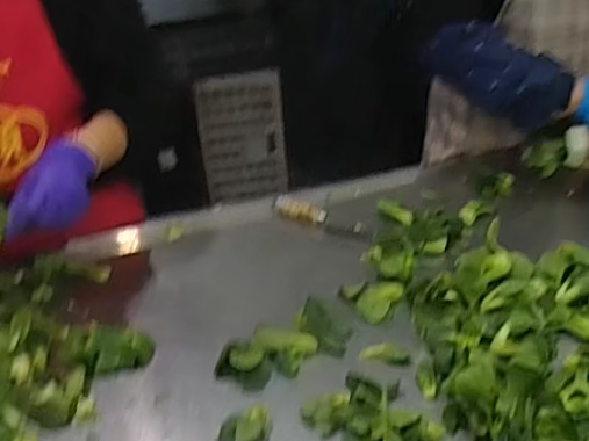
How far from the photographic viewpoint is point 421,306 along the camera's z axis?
0.858m

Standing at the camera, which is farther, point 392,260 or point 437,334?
point 392,260

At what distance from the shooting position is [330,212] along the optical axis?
3.568 feet

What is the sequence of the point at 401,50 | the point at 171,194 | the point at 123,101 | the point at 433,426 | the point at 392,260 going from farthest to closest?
the point at 171,194 > the point at 401,50 > the point at 123,101 > the point at 392,260 > the point at 433,426

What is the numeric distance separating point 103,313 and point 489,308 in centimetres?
52.8

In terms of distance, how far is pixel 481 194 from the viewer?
3.725ft

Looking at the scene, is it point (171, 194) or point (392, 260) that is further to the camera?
point (171, 194)

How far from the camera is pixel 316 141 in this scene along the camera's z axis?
235.5 centimetres

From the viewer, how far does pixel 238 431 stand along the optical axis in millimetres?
735

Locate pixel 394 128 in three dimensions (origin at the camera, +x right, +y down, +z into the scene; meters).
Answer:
(0.324, -0.300, 2.158)

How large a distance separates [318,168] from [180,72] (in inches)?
23.43

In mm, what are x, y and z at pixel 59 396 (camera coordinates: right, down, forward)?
(-280, 210, 811)

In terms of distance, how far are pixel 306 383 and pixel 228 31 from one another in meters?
1.742

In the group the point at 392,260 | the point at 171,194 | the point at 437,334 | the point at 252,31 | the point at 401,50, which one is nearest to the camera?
the point at 437,334

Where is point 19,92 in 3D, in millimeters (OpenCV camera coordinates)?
(-366, -171, 906)

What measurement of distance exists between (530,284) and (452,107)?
0.437 metres

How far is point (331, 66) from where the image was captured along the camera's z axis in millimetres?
2214

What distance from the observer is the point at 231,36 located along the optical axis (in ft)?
7.612

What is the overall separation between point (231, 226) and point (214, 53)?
55.03 inches

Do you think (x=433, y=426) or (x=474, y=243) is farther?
(x=474, y=243)

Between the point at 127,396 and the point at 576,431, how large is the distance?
508mm

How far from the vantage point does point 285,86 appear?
2.337 m

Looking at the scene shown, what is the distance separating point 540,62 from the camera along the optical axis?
101.1cm
